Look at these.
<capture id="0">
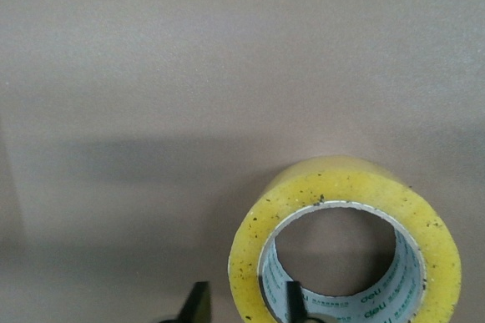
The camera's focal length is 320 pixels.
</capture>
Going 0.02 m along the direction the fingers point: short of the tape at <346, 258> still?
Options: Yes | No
Yes

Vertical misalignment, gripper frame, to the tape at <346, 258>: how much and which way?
0.006 m up

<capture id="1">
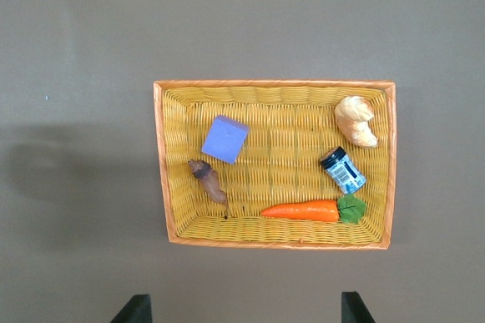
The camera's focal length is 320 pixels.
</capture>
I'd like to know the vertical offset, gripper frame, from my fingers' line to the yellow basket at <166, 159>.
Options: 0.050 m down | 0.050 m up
0.050 m up

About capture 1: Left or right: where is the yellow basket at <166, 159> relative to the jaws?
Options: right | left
left

